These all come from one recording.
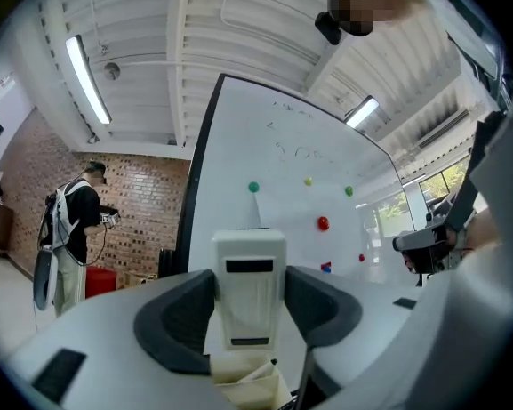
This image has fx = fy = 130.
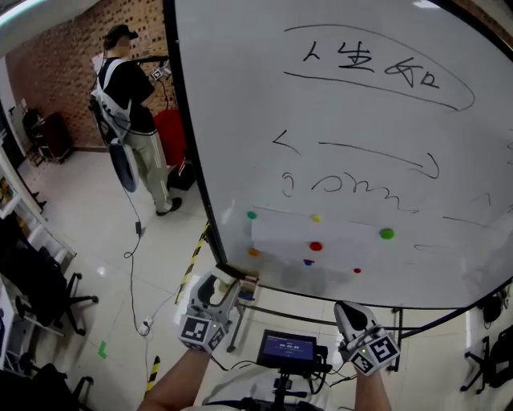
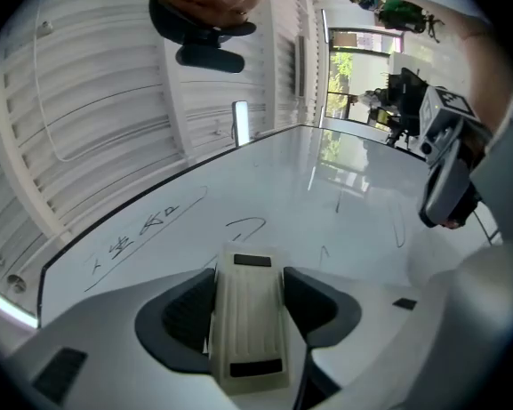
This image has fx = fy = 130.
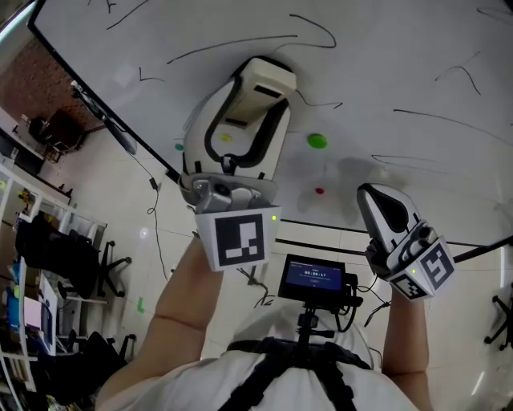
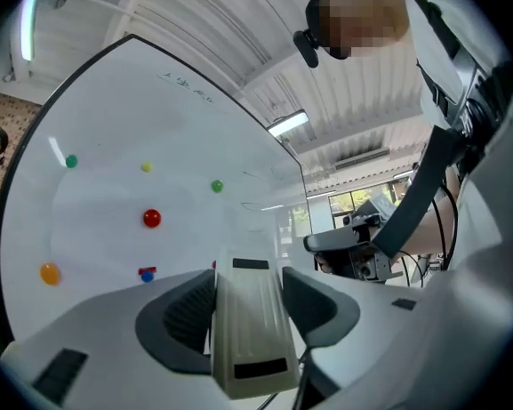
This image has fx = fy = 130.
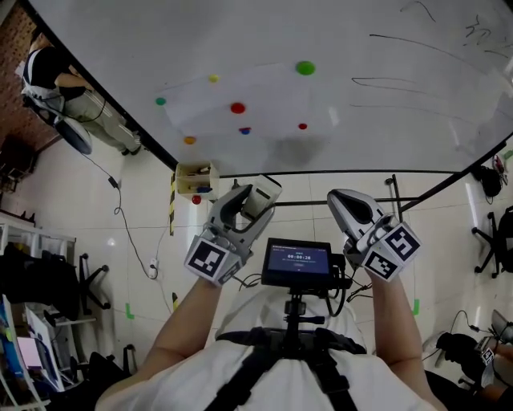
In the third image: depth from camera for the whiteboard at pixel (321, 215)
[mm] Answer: 191mm.
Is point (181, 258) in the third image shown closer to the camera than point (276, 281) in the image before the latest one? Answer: No.
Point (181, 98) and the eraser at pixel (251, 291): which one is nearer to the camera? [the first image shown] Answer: The eraser at pixel (251, 291).
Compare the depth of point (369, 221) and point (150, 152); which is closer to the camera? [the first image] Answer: Point (369, 221).
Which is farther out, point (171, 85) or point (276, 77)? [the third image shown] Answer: Point (276, 77).
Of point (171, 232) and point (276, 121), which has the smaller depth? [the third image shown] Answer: Point (171, 232).
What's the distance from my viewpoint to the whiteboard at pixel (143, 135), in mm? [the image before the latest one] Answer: 188mm.
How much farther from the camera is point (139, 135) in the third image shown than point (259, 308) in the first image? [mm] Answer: 782mm.
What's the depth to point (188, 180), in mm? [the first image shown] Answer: 210mm.
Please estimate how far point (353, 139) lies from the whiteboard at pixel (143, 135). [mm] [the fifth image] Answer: 3382mm.
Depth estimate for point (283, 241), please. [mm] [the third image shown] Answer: 161mm.
